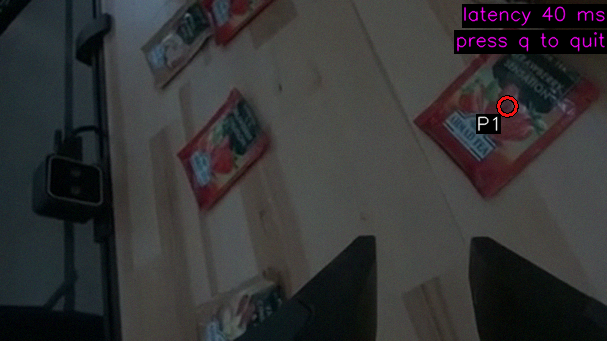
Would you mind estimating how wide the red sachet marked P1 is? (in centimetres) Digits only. 7.3
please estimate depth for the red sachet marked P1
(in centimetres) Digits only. 25.0
